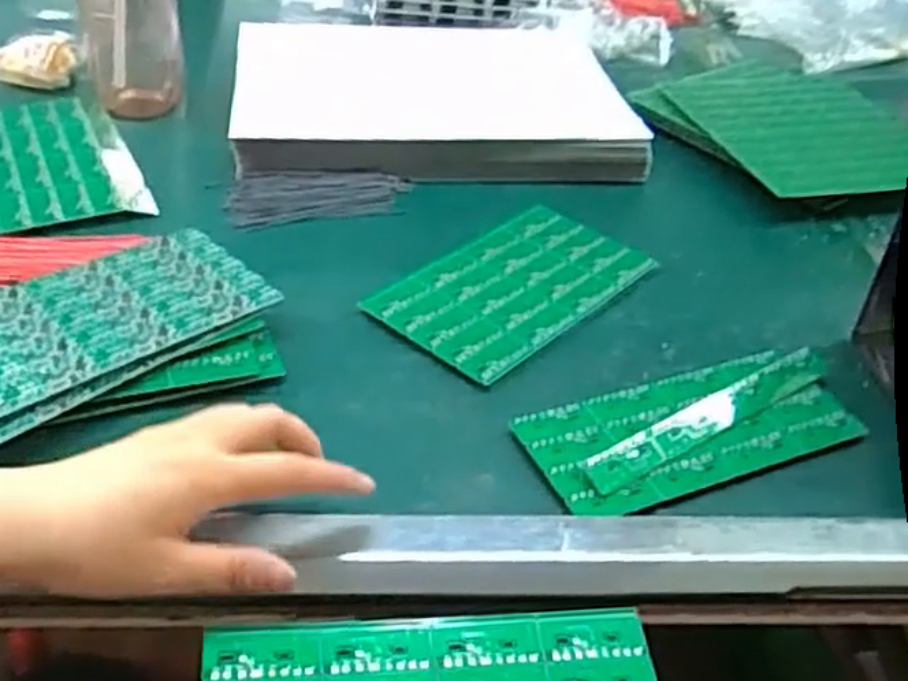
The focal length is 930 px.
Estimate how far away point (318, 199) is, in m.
0.680
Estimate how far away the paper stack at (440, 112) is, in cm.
80.8
